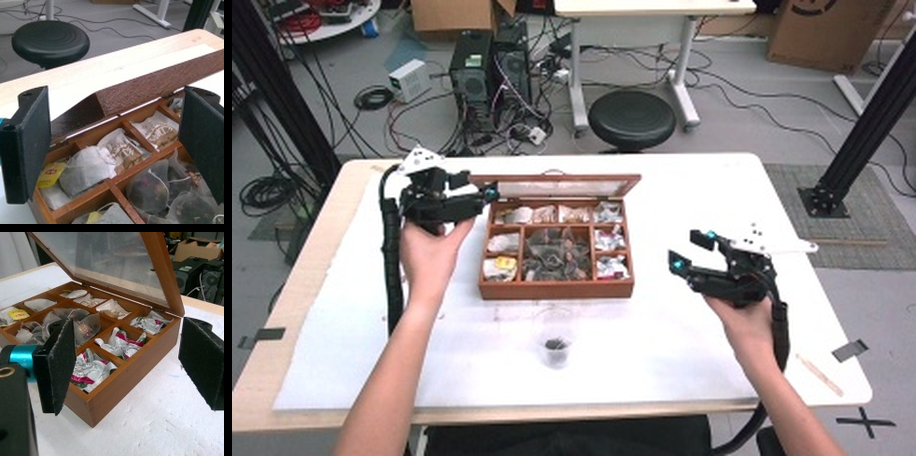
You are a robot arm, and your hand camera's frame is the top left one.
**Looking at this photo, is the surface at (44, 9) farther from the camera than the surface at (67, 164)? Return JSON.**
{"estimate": true}

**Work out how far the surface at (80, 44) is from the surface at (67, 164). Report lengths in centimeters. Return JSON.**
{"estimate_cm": 81.2}

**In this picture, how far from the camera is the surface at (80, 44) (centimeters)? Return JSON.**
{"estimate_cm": 98.8}

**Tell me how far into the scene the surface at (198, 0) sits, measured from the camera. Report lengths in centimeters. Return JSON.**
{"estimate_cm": 135.7}

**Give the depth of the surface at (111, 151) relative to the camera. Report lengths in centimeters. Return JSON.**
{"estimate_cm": 27.8}

